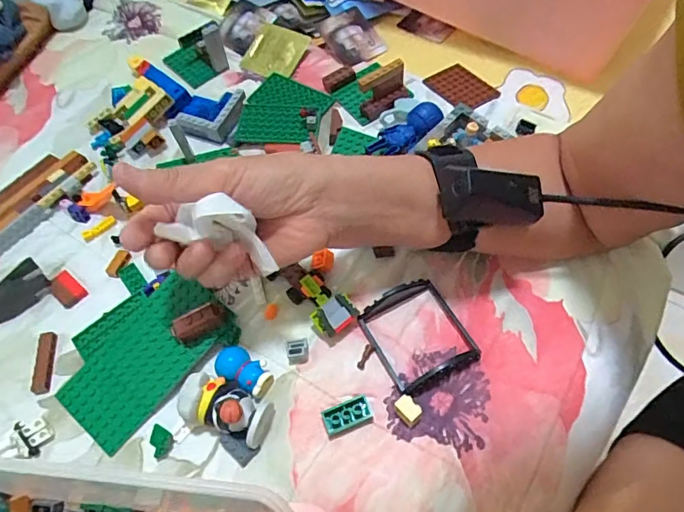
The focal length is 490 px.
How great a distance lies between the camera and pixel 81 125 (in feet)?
1.705

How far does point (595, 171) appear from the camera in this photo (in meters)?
0.312

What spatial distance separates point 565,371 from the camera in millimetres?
345

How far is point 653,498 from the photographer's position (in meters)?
0.295

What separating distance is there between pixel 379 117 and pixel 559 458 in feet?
1.047

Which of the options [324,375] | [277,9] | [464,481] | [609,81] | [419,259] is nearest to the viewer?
[464,481]

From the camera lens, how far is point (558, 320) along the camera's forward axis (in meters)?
0.368

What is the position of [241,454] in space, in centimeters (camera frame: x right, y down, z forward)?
(-6.7, 13.3, 32.9)

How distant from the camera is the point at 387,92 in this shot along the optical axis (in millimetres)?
475

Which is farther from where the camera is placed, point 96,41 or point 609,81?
point 96,41

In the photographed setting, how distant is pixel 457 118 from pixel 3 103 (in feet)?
1.606

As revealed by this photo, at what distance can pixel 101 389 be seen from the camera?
14.00 inches

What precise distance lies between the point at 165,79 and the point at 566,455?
1.633 ft

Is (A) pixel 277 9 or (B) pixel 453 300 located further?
(A) pixel 277 9

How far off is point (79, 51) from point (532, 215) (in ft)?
1.773

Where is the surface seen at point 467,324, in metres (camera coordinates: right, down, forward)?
(0.093, 0.051, 0.365)

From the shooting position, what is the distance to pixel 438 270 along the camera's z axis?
15.23 inches

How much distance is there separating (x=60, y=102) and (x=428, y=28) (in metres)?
0.412

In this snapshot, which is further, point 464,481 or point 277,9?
point 277,9

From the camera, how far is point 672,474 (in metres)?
0.311

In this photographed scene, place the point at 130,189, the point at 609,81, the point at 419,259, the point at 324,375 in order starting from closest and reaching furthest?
the point at 130,189, the point at 324,375, the point at 419,259, the point at 609,81

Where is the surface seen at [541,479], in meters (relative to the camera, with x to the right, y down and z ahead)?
(0.126, 0.141, 0.312)

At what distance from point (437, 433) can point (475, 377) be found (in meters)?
0.048
